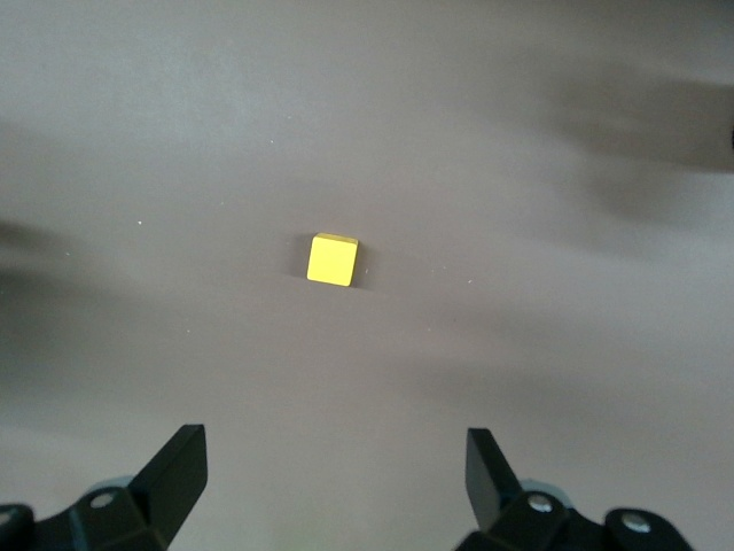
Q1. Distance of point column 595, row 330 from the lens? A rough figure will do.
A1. roughly 563 mm

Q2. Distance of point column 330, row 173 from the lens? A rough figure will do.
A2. roughly 528 mm

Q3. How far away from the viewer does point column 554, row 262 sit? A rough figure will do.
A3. roughly 547 mm

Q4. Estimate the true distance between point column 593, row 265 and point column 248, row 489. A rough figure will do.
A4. roughly 546 mm

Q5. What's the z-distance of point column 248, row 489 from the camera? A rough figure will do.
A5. roughly 612 mm

